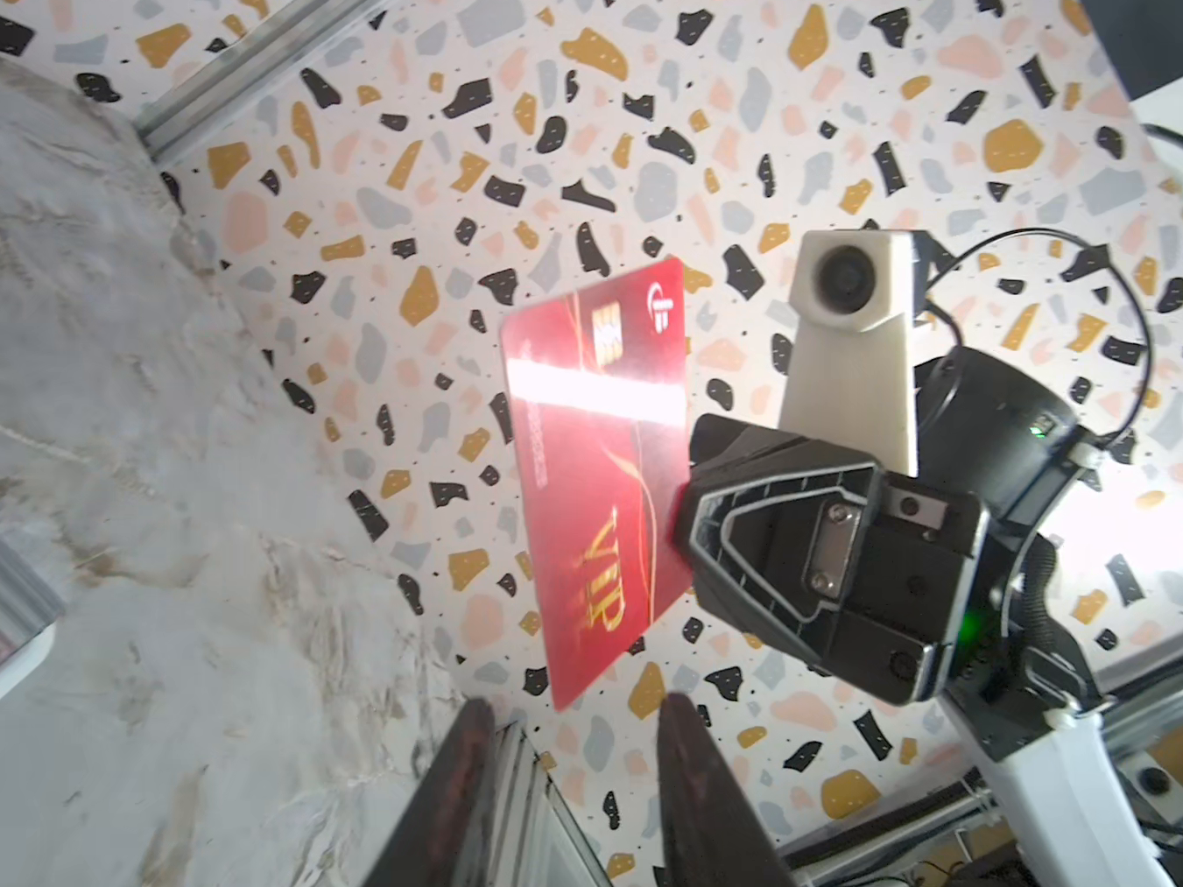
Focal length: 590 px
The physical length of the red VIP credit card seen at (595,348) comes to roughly 84 mm.
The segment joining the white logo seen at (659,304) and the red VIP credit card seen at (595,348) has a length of 23 mm.
